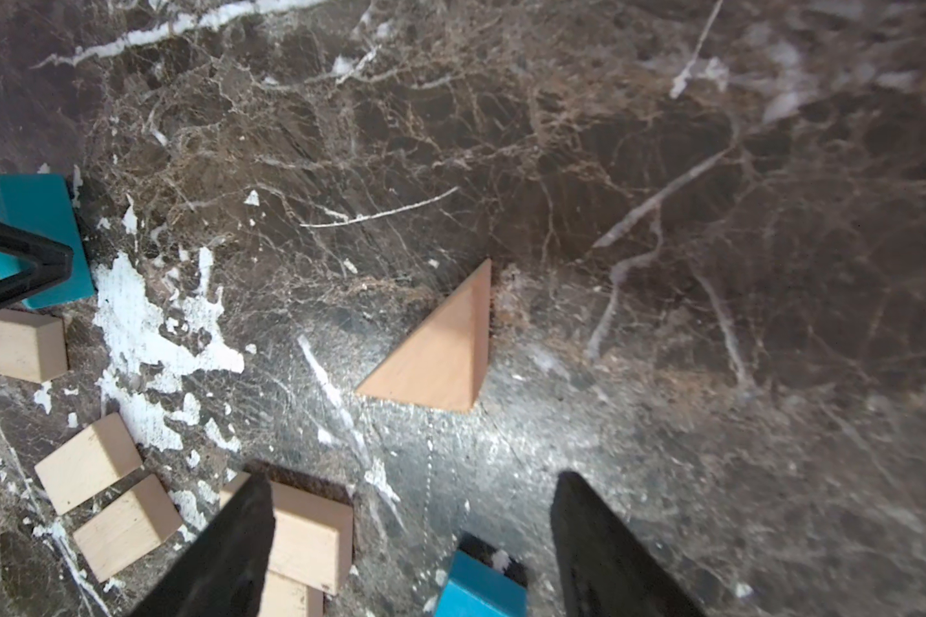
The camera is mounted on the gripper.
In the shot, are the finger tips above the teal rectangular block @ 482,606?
yes
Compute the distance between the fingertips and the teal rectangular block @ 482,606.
approximately 9.6 cm
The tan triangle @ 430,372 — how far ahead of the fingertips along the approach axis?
approximately 4.3 cm
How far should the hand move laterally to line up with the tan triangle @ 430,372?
right by 0.5 cm
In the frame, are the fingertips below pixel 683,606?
no
